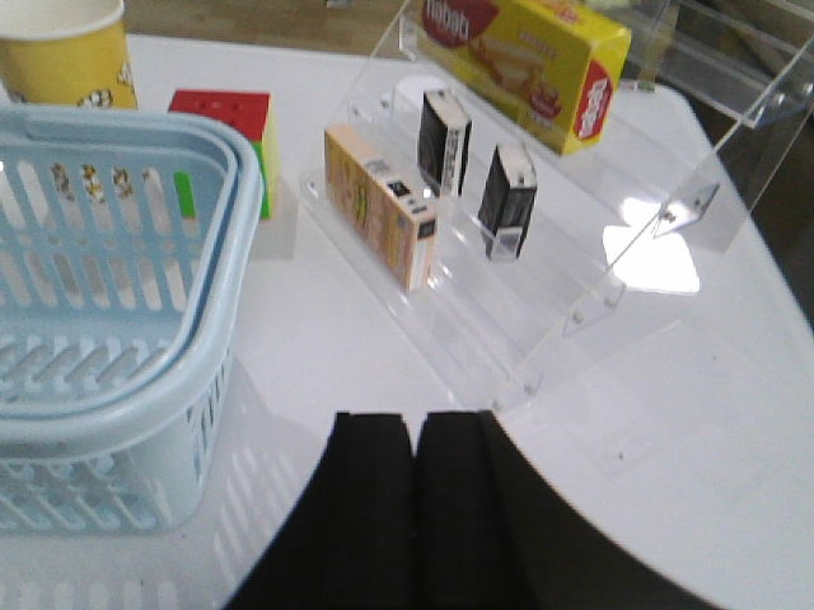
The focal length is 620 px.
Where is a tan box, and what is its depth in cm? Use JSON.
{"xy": [397, 221], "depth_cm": 50.7}
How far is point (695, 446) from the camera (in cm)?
46.5
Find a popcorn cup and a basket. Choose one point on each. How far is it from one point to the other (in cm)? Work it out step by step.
Popcorn cup: pixel (64, 47), depth: about 47.9 cm
Basket: pixel (111, 242), depth: about 43.8 cm
Offset in the image plane: about 16.0 cm
Depth offset = 47.9 - 43.8 = 4.1 cm
Total distance = sqrt(offset in the image plane^2 + depth offset^2) = sqrt(16.0^2 + 4.1^2) = 16.5 cm
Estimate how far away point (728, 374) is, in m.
0.515
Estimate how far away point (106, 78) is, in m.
0.519
